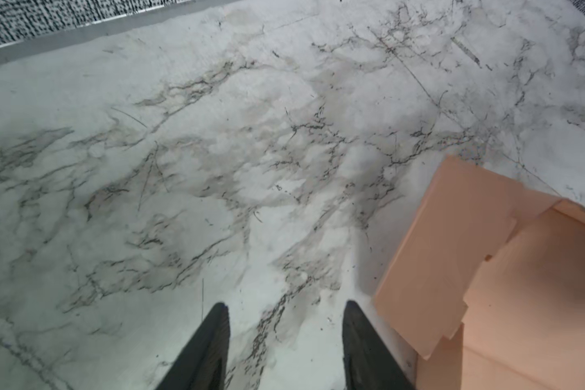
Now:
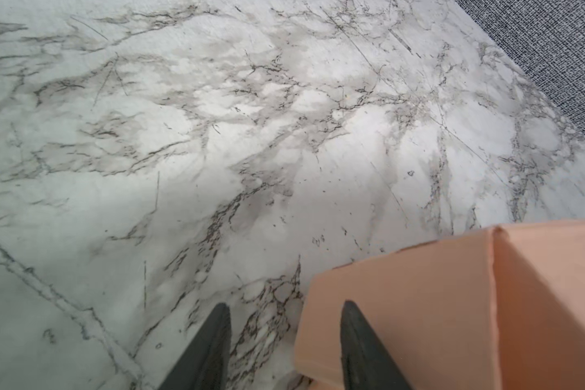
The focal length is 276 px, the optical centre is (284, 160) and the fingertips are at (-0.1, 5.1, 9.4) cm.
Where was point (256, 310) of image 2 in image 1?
out of view
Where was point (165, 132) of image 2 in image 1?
[207, 230]
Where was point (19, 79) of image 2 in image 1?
[70, 193]
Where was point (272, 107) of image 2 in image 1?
[315, 177]
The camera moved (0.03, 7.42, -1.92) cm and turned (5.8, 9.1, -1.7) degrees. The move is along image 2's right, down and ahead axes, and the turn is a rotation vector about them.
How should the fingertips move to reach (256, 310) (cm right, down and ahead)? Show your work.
Match in image 1: out of view, so can't triangulate
Depth by eye ≈ 15.1 cm
Right of the camera ≈ -1.5 cm
Down from the camera ≈ 7.7 cm
From the fingertips = (right, down, depth) - fingertips = (-1.5, 7.7, 15.1) - (-0.1, 5.1, 9.4) = (-1.4, 2.6, 5.7) cm
Is that point where the fingertips would close? no
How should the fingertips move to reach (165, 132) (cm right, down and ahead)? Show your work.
Match in image 1: (207, 230)
Lens distortion: small
With the camera's turn undone = (207, 230) rotated by (-5.8, -9.1, 1.7) degrees = (151, 263)
Parallax in y = 263 - 132 = 131 px
Pixels from centre = 263 - 160 = 103 px
Depth = (focal length · move down - pixels from centre · move ahead) / parallax = (276 · 7.42 - 103 · (-1.92)) / 131 = (2047.92 - (-197.76)) / 131 = 2245.68 / 131 = 17.1 cm
Right of the camera = (x - centre x) · depth / focal length = (165 - 284) · 17.1 / 276 = -7.4 cm
Down from the camera = (y - centre y) · depth / focal length = (132 - 160) · 17.1 / 276 = -1.7 cm
From the fingertips = (right, down, depth) - fingertips = (-7.4, -1.7, 17.1) - (-0.1, 5.1, 9.4) = (-7.3, -6.8, 7.7) cm
Is that point where the fingertips would close? no
